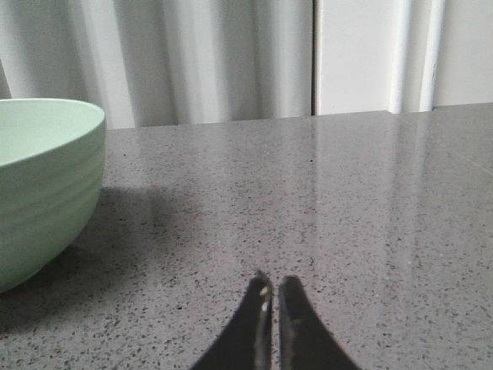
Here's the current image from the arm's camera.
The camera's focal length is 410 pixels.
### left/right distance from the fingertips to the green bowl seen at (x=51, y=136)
Left: 17.8 cm

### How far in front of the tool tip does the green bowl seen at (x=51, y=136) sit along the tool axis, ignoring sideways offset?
24.0 cm

